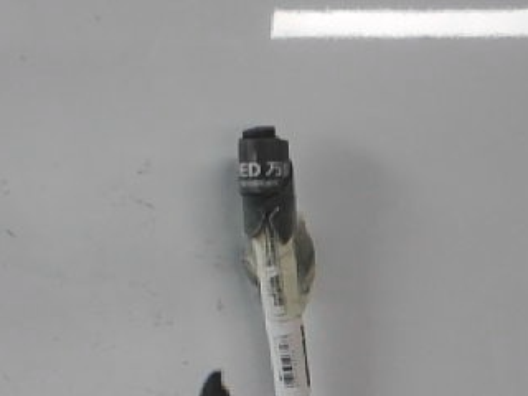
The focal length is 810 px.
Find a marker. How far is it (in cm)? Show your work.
Position in the image: (281, 256)
Endpoints: (250, 129), (310, 390)
Apparent size = sqrt((310 - 250)^2 + (390 - 129)^2) = 268 px
True size ≈ 11.0 cm
Depth = focal length * true size / apparent size = 810 * 11.0 / 268 = 33.2 cm
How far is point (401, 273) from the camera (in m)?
0.337
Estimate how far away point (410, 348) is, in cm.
34.6
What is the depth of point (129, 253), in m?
0.338
